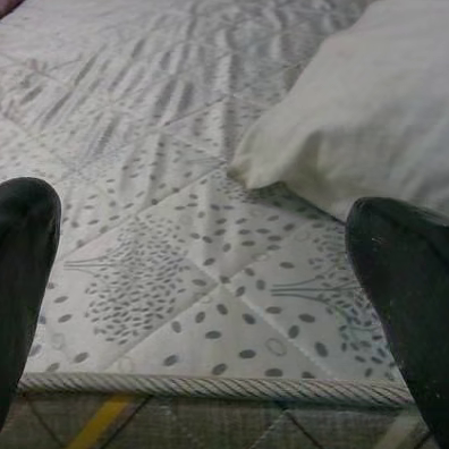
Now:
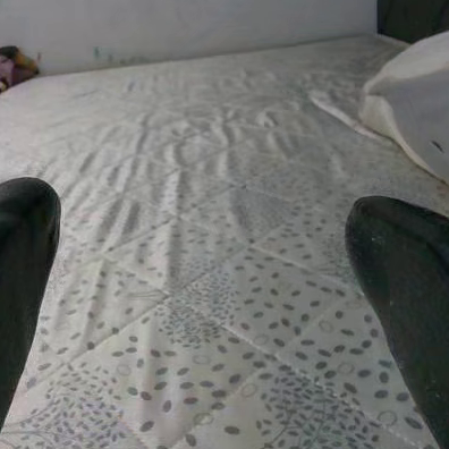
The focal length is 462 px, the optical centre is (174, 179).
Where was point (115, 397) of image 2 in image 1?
[179, 241]
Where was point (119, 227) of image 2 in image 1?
[174, 104]
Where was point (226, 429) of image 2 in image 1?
[281, 264]
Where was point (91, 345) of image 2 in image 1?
[154, 201]
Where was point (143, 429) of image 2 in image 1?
[206, 263]
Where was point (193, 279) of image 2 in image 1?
[247, 148]
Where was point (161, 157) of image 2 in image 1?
[212, 41]
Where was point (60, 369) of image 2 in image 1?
[128, 219]
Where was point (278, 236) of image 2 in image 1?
hidden
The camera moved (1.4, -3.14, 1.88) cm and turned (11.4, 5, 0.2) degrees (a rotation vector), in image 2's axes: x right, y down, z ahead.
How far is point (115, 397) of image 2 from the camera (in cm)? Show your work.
In image 1: (179, 241)
Lens distortion: small
With the camera's turn undone = (179, 241) rotated by (-11.4, -5, -0.2) degrees = (138, 339)
Disparity in y = 339 - 397 = -58 px
Pixels from centre = 339 - 179 = 160 px
Depth = (focal length · move down - pixels from centre · move ahead) / disparity = (462 · (-3.14) - 160 · 1.88) / (-58) = (-1450.68 - 300.8) / (-58) = -1751.48 / (-58) = 30.2 cm
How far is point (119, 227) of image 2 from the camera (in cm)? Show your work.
In image 1: (174, 104)
Lens distortion: small
With the camera's turn undone = (174, 104) rotated by (-11.4, -5, -0.2) degrees = (134, 197)
Disparity in y = 197 - 227 = -30 px
Pixels from centre = 197 - 179 = 18 px
Depth = (focal length · move down - pixels from centre · move ahead) / disparity = (462 · (-3.14) - 18 · 1.88) / (-30) = (-1450.68 - 33.84) / (-30) = -1484.52 / (-30) = 49.5 cm
